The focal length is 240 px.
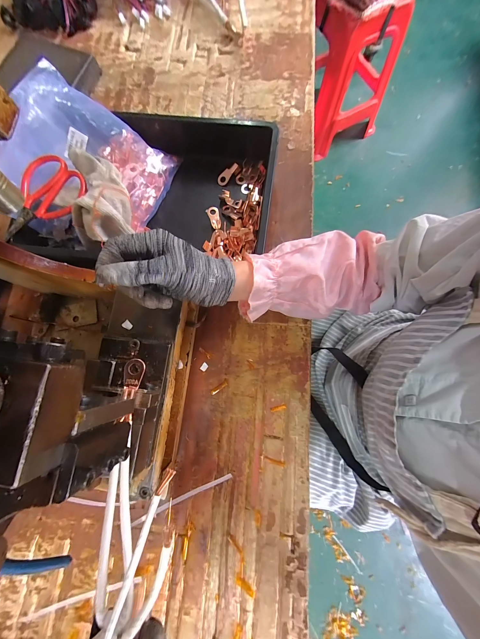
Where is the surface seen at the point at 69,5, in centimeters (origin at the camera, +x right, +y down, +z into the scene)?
(-34.1, -62.5, 49.2)

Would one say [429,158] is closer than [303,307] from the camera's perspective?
No

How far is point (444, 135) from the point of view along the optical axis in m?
1.106

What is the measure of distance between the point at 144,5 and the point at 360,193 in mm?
956

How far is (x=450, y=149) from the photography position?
1.101 meters

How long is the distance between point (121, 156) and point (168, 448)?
44.3 centimetres

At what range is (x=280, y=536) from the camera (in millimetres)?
304

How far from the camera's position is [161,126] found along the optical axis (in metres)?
0.388

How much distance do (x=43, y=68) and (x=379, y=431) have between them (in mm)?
668

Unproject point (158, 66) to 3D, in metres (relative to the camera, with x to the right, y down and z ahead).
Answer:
(-0.161, -0.496, 0.480)

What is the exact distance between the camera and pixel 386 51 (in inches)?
42.83

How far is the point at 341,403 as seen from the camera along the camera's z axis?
418 millimetres

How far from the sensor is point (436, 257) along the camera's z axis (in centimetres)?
24.2

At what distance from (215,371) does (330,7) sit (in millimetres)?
1111

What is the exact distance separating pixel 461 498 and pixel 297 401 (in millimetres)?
189

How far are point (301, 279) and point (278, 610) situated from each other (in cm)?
41.3

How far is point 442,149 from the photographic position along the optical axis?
1.112 metres

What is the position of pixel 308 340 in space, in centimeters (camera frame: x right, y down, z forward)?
(10.4, 3.4, 35.8)

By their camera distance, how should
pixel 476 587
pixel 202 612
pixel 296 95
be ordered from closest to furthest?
pixel 476 587 → pixel 202 612 → pixel 296 95

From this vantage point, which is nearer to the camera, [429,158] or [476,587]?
[476,587]

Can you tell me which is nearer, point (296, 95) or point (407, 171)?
point (296, 95)

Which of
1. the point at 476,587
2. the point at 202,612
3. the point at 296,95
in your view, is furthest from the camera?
the point at 296,95

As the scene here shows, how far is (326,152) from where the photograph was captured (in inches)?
43.02
